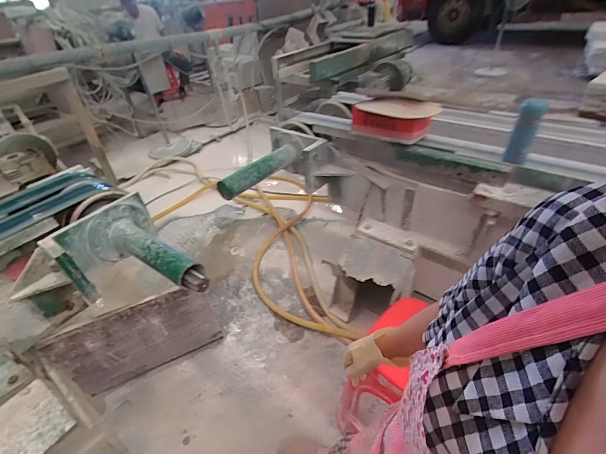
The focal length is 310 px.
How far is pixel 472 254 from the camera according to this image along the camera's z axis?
1.111 metres

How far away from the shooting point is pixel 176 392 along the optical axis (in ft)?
4.263

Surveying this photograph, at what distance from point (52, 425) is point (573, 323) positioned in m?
1.216

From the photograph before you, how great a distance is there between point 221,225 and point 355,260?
1174 mm

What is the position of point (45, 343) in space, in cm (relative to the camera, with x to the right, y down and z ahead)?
(-87.5, 39.7, 104.7)

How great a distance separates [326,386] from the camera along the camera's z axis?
1.256 meters

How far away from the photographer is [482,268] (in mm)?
261

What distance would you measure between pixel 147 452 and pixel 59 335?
527mm

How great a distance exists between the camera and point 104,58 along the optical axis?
1.899 meters

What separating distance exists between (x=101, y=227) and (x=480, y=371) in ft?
3.856

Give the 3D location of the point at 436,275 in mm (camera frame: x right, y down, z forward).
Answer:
(636, 233, 1471)

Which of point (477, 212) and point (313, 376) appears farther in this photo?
point (313, 376)

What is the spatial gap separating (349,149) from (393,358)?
40.70 inches

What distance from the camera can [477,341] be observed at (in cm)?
21.4

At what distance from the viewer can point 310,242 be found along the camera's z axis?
1976mm

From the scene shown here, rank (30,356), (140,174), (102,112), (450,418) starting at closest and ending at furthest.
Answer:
(450,418)
(30,356)
(102,112)
(140,174)

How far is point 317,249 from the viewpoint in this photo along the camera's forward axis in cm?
186.9

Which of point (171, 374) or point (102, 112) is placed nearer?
point (171, 374)

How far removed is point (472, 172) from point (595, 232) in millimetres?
992

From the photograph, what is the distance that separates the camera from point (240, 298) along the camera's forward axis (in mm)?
1671

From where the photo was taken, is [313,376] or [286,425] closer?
[286,425]

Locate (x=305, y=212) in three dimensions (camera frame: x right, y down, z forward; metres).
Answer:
(0.020, -0.104, 2.201)

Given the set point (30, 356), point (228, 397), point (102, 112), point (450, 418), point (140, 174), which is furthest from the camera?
point (140, 174)
